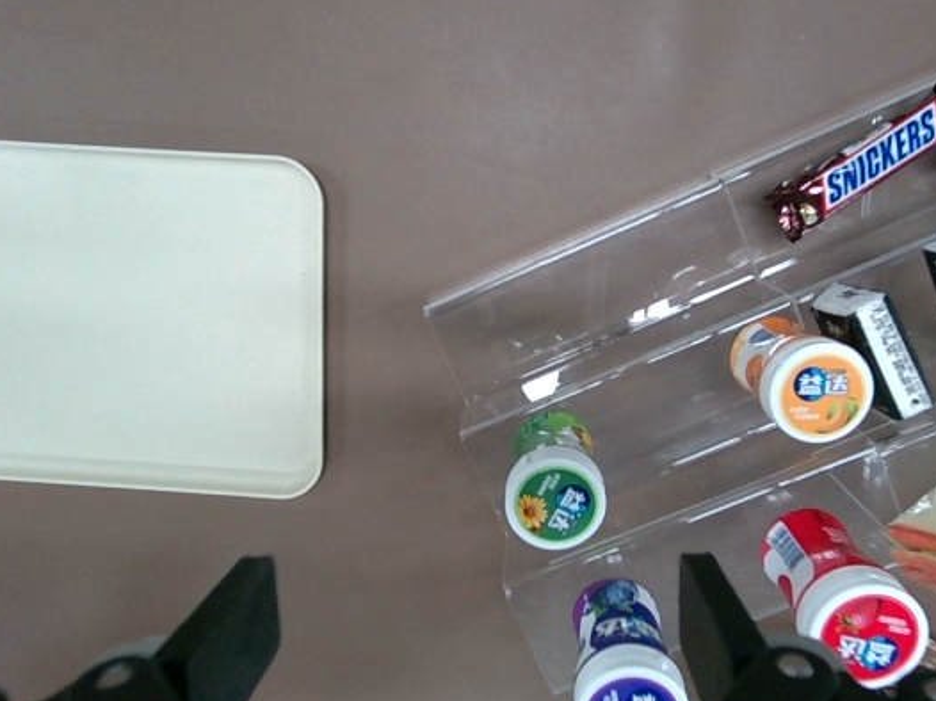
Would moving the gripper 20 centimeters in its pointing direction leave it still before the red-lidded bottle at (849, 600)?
no
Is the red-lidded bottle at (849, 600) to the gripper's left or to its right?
right
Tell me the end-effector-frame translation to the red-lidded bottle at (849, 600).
right by 15.6 centimeters, down by 9.2 centimeters and forward by 14.5 centimeters
